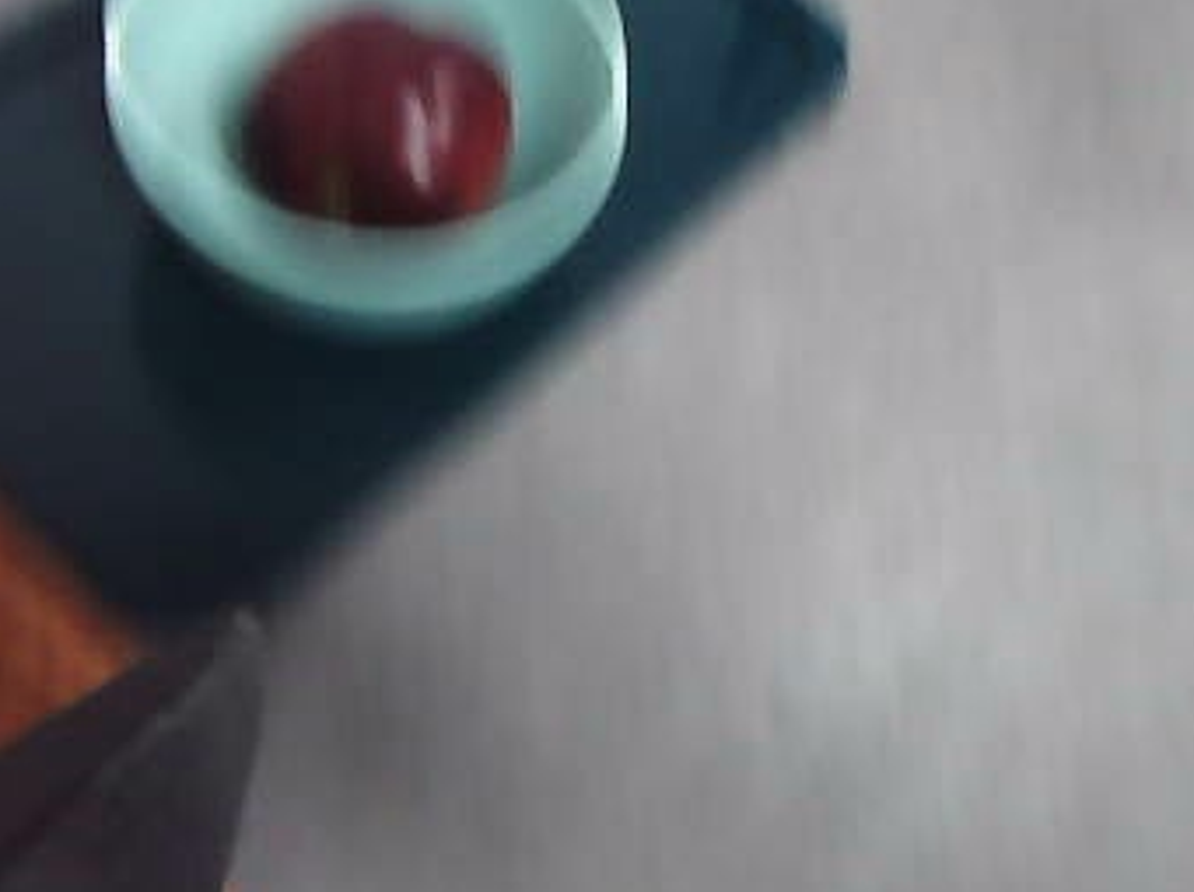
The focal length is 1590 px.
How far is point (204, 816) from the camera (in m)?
0.11
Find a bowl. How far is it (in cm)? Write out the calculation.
Pixel: (194, 8)
Opposite edges: (106, 78), (625, 78)
Apparent size = 625 - 106 = 519 px
True size: about 11.9 cm
Depth = focal length * true size / apparent size = 1590 * 11.9 / 519 = 36.5 cm
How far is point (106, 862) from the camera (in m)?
0.10
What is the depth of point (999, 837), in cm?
38.4
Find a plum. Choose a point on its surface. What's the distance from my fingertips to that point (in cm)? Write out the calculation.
Where the fingertips would meet: at (756, 649), depth: about 12.3 cm
Plum: at (379, 117), depth: about 38.1 cm
Ahead = object depth - fingertip depth = 38.1 - 12.3 = 25.8 cm
Right of the fingertips: about -8.8 cm
Down from the fingertips: about -6.6 cm
Straight-line distance = sqrt(ahead^2 + right^2 + down^2) = sqrt(25.8^2 + (-8.8)^2 + (-6.6)^2) = 28.0 cm
